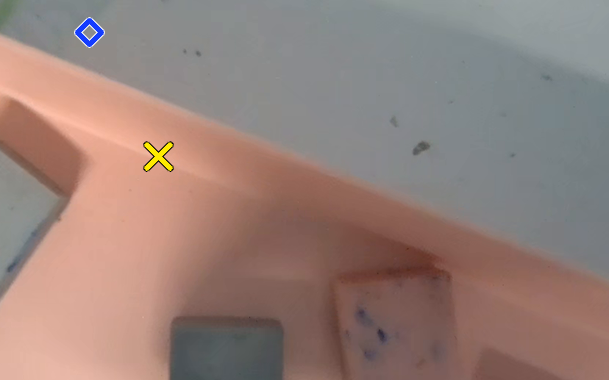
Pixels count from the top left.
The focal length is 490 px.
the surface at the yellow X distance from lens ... 0.118 m
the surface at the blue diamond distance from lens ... 0.116 m
